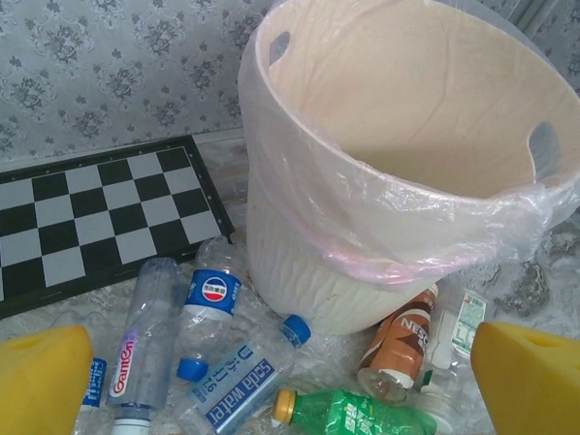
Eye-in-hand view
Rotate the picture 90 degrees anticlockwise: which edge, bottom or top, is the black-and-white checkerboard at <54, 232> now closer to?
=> Bottom.
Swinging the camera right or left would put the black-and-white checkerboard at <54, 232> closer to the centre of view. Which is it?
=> Left.
